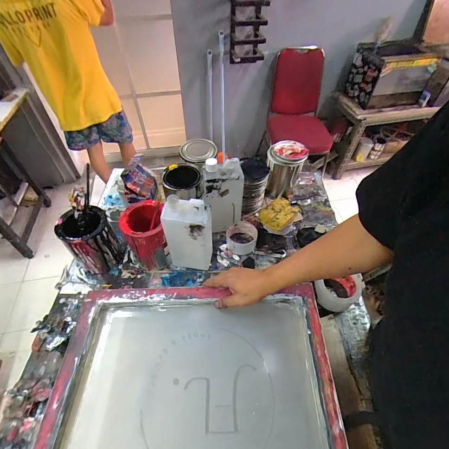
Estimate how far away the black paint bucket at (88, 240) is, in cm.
64.0
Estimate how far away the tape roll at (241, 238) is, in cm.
70.2
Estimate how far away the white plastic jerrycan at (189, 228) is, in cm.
58.9
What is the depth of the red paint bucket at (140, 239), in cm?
63.4
